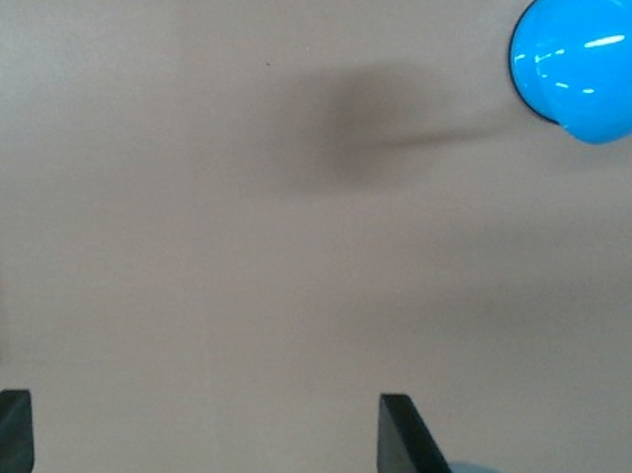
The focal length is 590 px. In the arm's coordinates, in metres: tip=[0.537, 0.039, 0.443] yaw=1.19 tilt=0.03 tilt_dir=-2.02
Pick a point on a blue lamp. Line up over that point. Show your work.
Blue lamp: pixel (620, 35)
Spot straight below the gripper: (247, 199)
Offset right in the picture ≈ 0.229 m
Offset up in the picture ≈ 0.127 m
Picture right, in the arm's axes = (cos(yaw), sin(yaw)) = (cos(1.19), sin(1.19)) = (0.372, 0.928)
Picture up, in the arm's axes = (-sin(yaw), cos(yaw)) = (-0.928, 0.372)
Move = offset right × picture right + offset up × picture up = 0.229 × (0.372, 0.928) + 0.127 × (-0.928, 0.372) = (-0.033, 0.260) m
Goal = tip + move = (0.537, 0.039) + (-0.033, 0.260) = (0.504, 0.299) m
Distance to move = √((-0.033)² + 0.260²) = 0.262 m
Lined up to begin with (within 0.02 m)? 0.262 ≥ 0.02, so no
